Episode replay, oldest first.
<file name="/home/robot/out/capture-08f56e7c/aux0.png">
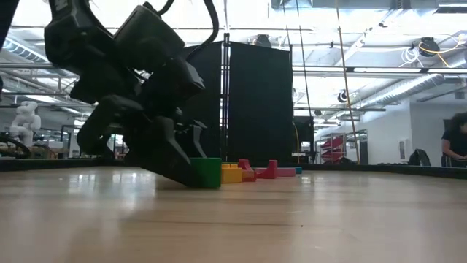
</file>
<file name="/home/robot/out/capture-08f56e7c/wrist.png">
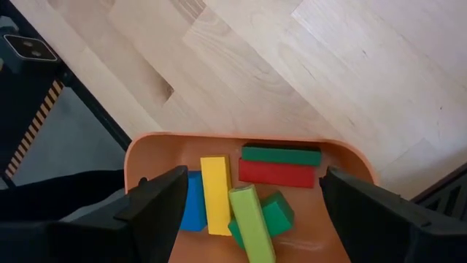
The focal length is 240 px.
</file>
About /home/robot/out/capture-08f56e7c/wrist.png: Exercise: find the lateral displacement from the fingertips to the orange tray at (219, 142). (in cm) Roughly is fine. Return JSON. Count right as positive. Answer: {"right_cm": -3}
